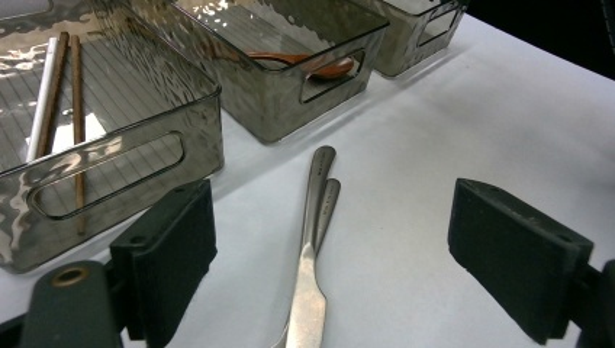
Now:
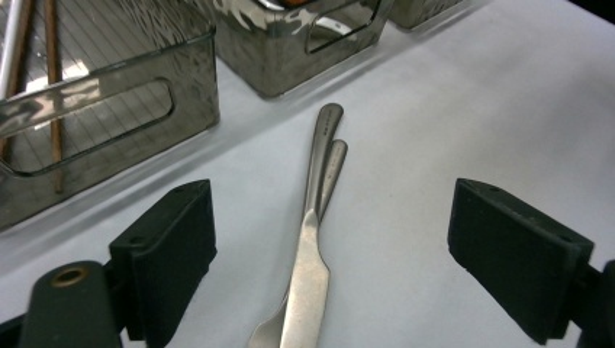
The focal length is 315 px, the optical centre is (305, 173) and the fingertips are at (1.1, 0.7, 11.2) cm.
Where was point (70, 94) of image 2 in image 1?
[95, 150]
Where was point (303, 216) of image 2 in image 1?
[301, 249]
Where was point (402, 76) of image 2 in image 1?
[389, 118]
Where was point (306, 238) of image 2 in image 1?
[304, 270]
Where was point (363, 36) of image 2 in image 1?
[351, 86]
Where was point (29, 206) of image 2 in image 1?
[54, 247]
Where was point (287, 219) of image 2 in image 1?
[287, 252]
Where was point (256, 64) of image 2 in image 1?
[256, 114]
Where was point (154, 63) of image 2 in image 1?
[169, 119]
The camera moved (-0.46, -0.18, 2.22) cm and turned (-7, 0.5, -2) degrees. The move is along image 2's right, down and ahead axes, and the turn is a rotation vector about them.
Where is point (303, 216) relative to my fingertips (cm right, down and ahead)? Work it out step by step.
In image 1: (301, 249)
Lens distortion: small
With the camera's turn undone = (301, 249) rotated by (7, -0.5, 2) degrees = (296, 209)
Disparity in x = 296 − 303 = -7 px, too small to triangulate
Depth by eye ≈ 19.6 cm
Right of the camera = (x − centre x) × depth ÷ focal length = (303 − 305) × 19.6 ÷ 315 = -0.1 cm
Down from the camera = (y − centre y) × depth ÷ focal length = (216 − 173) × 19.6 ÷ 315 = 2.7 cm
Offset = (right, down, depth) − fingertips = (-0.1, 2.7, 19.6) − (1.1, 0.7, 11.2) = (-1.2, 2.0, 8.4) cm
Would the fingertips close on that exact spot? no
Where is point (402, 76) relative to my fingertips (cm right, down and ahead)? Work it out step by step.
In image 1: (389, 118)
Lens distortion: small
With the camera's turn undone = (389, 118) rotated by (7, -0.5, 2) degrees = (391, 81)
Disparity in x = 391 − 402 = -11 px
Pixels from centre = 391 − 305 = 86 px
Depth = (focal length × move right − pixels from centre × move ahead) ÷ disparity = (315 × (-0.46) − 86 × 2.22) ÷ (-11) = (-144.9 − 190.92) ÷ (-11) = -335.82 ÷ (-11) = 30.5 cm
Right of the camera = (x − centre x) × depth ÷ focal length = (402 − 305) × 30.5 ÷ 315 = 9.4 cm
Down from the camera = (y − centre y) × depth ÷ focal length = (76 − 173) × 30.5 ÷ 315 = -9.4 cm
Offset = (right, down, depth) − fingertips = (9.4, -9.4, 30.5) − (1.1, 0.7, 11.2) = (8.3, -10.1, 19.3) cm
Would the fingertips close on that exact spot? no
